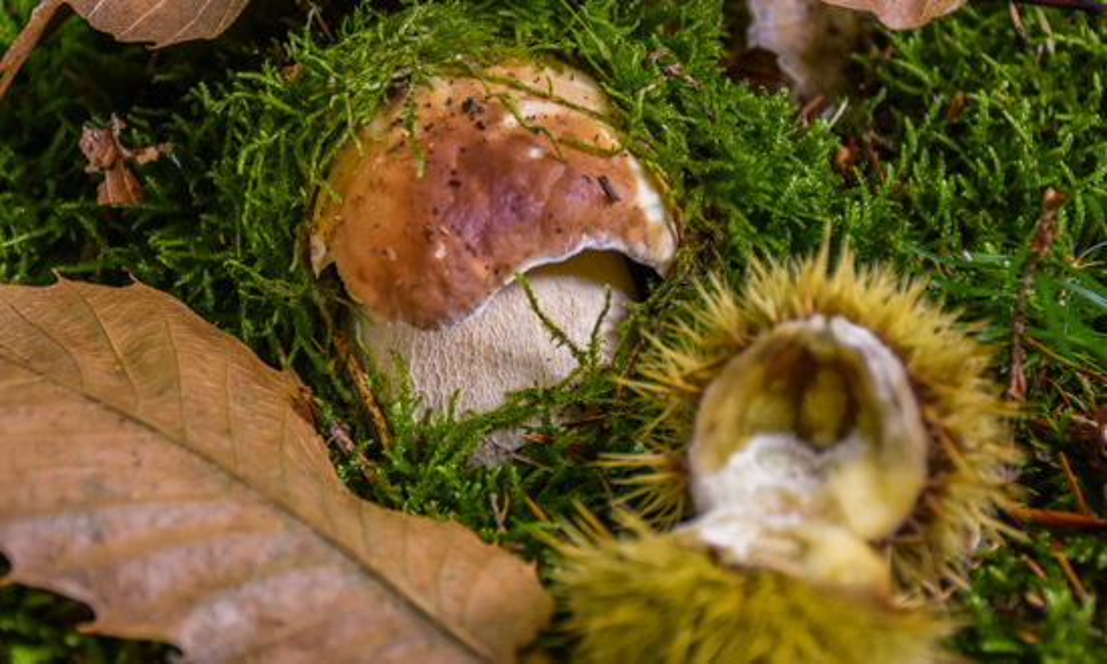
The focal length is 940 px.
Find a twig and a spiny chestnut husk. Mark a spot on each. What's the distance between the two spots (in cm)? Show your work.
Twig: at (1025, 288), depth ≈ 15.5 cm
Spiny chestnut husk: at (838, 397), depth ≈ 14.4 cm
Difference in the image plane ≈ 3.8 cm
Depth difference = 15.5 - 14.4 = 1.1 cm
Total distance = √(difference in the image plane² + depth difference²) = √(3.8² + 1.1²) = 4.0 cm
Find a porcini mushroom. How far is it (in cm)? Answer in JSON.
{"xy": [490, 228], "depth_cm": 17.9}
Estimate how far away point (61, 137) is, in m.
0.250
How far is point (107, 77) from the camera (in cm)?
25.7
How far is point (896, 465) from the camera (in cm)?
13.5
